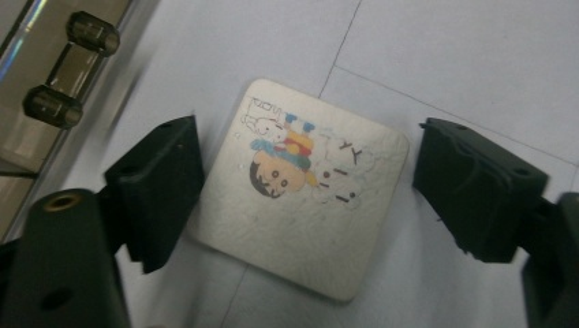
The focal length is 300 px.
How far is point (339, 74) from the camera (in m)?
0.105
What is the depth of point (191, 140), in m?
0.085
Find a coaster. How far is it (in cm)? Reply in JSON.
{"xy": [292, 208], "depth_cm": 9.4}
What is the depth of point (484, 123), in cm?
10.4
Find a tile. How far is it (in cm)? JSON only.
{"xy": [469, 55], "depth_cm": 10.7}
